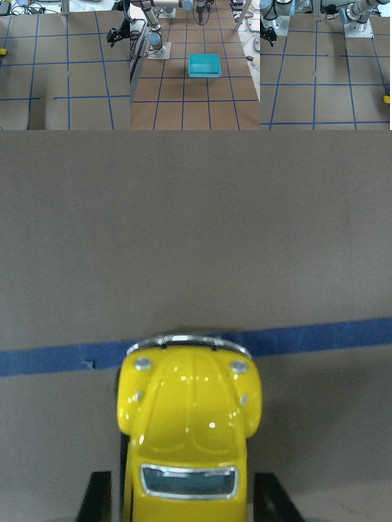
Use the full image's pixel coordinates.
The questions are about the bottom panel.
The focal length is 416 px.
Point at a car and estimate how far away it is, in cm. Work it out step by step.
Position in the image: (189, 417)
Edge pixels: (126, 448), (246, 448)
Span in pixels = 246 − 126 = 120 px
Real span ≈ 4.1 cm
Distance = focal length × real span ÷ span in pixels = 416 × 4.1 ÷ 120 = 14.2 cm
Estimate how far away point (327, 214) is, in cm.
15.2
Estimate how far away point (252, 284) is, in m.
0.157
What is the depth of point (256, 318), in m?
0.159
